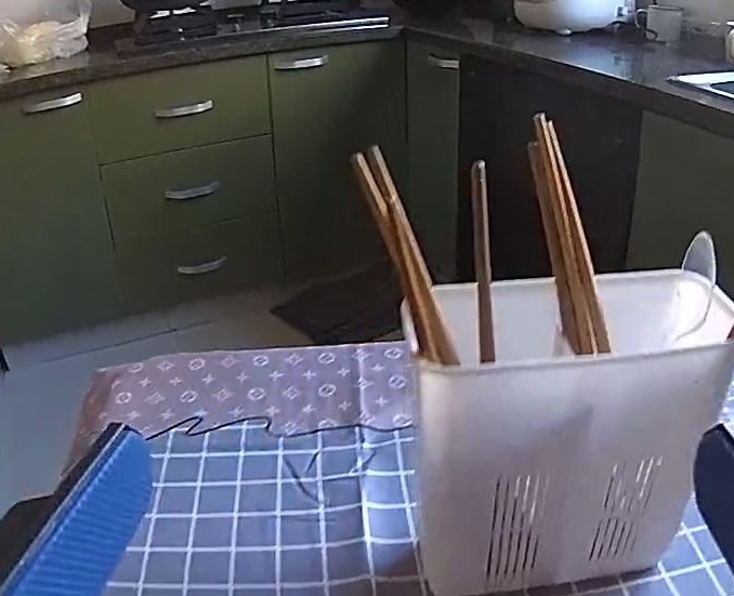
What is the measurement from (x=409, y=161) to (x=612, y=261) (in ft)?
2.74

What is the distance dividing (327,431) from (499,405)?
0.22 m

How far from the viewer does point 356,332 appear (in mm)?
1837

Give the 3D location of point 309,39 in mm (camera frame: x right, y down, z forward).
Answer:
(-158, -666, 1634)

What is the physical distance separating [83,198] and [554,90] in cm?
116.1

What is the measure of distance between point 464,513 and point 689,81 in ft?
3.31

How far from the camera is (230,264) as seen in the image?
1.84 m

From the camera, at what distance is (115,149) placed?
156.0cm

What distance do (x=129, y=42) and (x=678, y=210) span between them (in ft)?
4.72

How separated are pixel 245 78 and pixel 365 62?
1.095ft

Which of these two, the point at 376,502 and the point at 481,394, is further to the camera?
the point at 376,502

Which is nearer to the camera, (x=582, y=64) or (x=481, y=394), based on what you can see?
(x=481, y=394)

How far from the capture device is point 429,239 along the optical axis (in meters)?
1.95

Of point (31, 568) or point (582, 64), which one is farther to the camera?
point (582, 64)

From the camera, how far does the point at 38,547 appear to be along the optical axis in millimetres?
80

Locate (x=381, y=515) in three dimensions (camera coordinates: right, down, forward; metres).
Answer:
(0.007, 0.128, 0.379)

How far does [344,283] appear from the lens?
6.686 ft

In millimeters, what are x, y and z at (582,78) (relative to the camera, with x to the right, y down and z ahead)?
(397, -405, 1140)

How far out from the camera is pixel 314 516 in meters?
0.38

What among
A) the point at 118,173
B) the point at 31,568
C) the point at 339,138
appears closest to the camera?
the point at 31,568

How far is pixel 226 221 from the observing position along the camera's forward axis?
1.78m

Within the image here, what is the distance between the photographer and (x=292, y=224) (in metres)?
1.87

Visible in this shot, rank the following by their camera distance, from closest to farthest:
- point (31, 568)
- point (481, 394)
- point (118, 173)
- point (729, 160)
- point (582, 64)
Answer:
point (31, 568) < point (481, 394) < point (729, 160) < point (582, 64) < point (118, 173)
